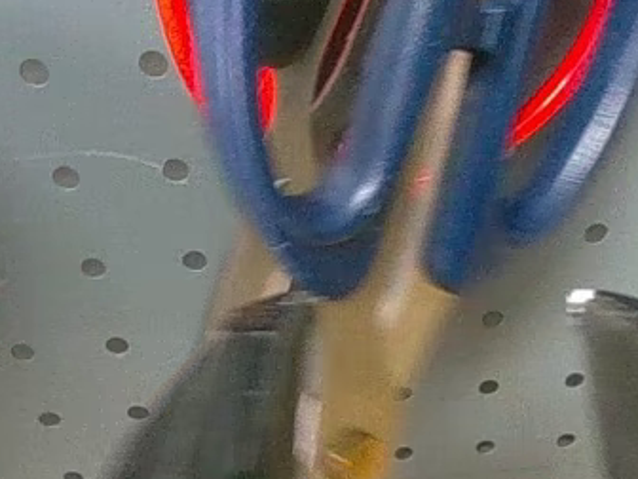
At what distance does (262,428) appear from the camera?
7.4 centimetres

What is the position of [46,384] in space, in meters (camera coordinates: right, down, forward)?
(-0.072, 0.039, 0.203)

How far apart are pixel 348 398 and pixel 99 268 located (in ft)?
0.27

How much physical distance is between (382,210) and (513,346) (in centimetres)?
10.5

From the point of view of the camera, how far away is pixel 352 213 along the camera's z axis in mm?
98

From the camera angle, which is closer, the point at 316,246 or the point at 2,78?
the point at 316,246

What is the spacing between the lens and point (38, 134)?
0.16 metres

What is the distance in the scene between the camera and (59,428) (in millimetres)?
212

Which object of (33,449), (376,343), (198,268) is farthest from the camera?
(33,449)

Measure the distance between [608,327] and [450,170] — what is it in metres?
0.03

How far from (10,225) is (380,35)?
0.369 feet

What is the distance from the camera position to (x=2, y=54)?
0.15m

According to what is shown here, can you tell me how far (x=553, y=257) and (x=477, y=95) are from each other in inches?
3.37

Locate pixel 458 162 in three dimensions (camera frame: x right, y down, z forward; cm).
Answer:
(2.0, -1.1, 10.8)

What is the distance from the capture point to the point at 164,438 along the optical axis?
76mm

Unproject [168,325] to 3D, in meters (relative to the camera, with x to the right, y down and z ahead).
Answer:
(-0.037, 0.022, 0.191)

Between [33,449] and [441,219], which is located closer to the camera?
[441,219]

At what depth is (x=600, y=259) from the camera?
0.18 metres

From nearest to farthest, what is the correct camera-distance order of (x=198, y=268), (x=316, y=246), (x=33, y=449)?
1. (x=316, y=246)
2. (x=198, y=268)
3. (x=33, y=449)

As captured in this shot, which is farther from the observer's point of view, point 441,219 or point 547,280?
point 547,280

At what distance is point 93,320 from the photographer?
7.51 inches

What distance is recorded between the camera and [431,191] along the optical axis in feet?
0.36

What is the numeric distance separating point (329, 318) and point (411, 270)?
15 millimetres
